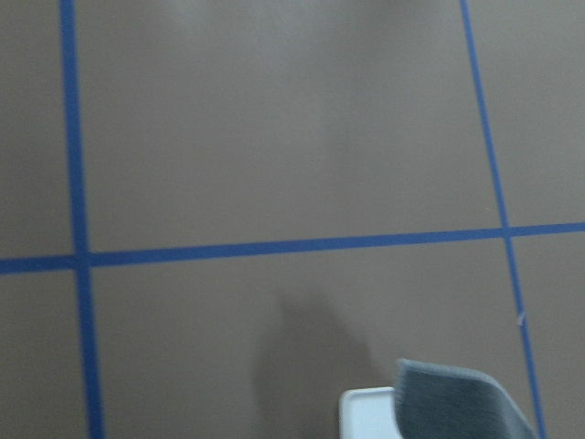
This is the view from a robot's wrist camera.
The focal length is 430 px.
Which is nearer to the camera, would you say: the surface at (338, 305) or the surface at (449, 390)? the surface at (449, 390)
Tell me how far into the scene the surface at (106, 48) sits, measured from the camera. roughly 13.0 in
Is the surface at (512, 167) set back farther from the camera than the surface at (324, 327)? yes
